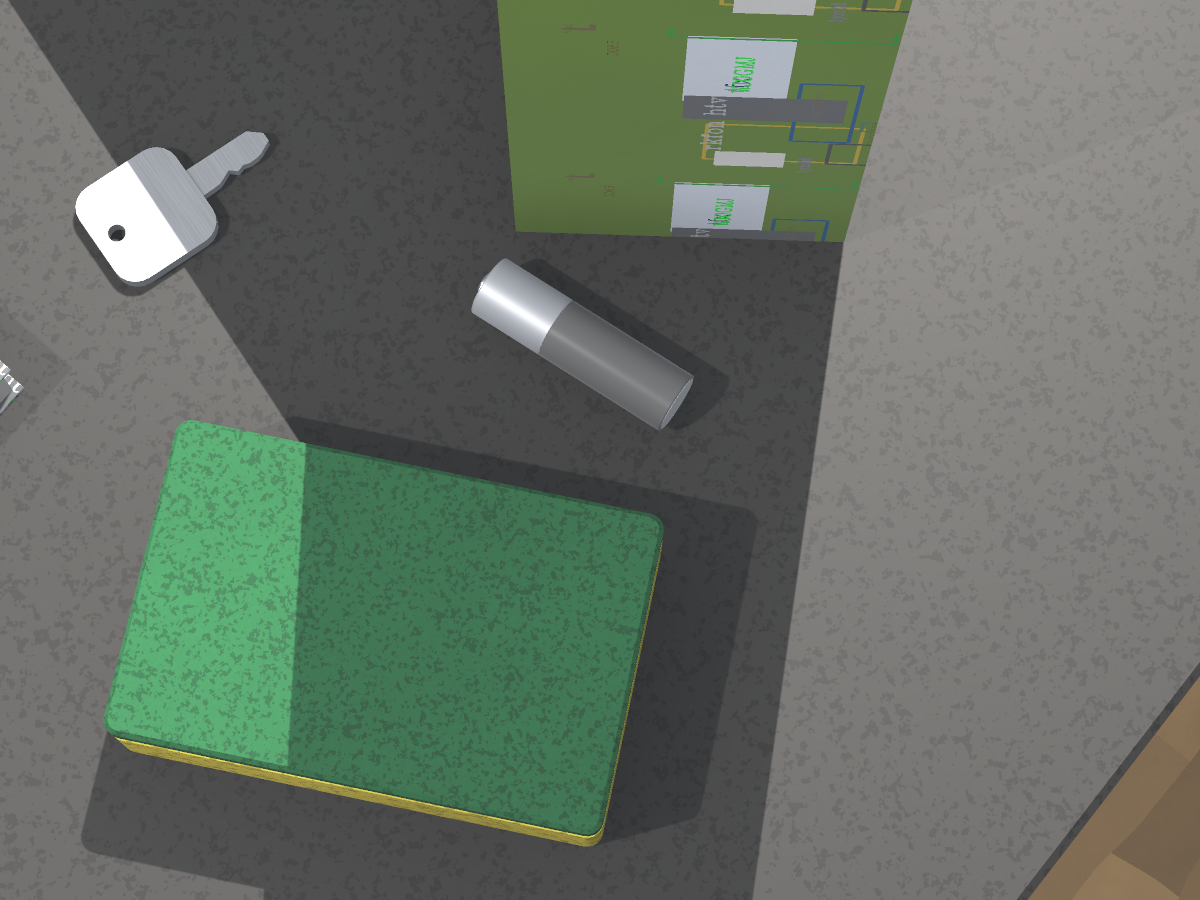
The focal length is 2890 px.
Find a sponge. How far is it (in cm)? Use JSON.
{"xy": [386, 632], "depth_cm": 60.3}
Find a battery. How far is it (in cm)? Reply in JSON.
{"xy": [581, 343], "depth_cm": 63.2}
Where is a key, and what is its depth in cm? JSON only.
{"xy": [161, 207], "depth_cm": 65.0}
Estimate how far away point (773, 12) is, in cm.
52.1
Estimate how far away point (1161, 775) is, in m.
1.524
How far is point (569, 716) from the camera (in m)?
0.599
